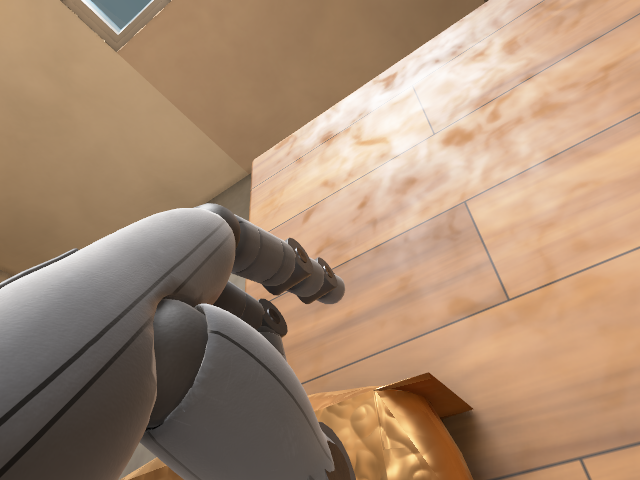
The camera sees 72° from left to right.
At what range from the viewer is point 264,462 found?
0.284ft

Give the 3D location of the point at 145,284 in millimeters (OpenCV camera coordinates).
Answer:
(-33, 8, 84)

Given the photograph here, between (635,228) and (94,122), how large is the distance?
2227mm

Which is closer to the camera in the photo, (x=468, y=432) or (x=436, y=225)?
(x=468, y=432)

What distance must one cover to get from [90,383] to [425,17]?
203.1 cm

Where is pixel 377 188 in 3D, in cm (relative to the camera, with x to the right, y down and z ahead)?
(5.2, -4.6, 39.8)

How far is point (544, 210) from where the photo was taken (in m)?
0.287

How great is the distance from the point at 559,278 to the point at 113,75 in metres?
2.053

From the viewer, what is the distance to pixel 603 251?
9.86 inches

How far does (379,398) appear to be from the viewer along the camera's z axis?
217 mm

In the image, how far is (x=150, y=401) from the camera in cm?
7.3

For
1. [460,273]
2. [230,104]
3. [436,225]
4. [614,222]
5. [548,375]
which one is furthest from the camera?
[230,104]

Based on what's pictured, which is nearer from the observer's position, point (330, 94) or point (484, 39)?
point (484, 39)

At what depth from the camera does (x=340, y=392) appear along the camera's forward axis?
249 millimetres

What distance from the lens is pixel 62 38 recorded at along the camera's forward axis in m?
1.766

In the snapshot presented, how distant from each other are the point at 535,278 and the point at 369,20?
1789 mm

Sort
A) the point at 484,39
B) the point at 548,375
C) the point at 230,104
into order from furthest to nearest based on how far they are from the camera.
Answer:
1. the point at 230,104
2. the point at 484,39
3. the point at 548,375

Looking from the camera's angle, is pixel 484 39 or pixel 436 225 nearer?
pixel 436 225

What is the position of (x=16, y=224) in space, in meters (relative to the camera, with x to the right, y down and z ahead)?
(-1.672, -0.085, 2.446)

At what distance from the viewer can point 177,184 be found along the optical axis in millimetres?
2328

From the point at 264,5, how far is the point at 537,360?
181.7cm

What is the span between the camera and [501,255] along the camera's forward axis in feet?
0.942

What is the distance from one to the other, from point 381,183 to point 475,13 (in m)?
0.219
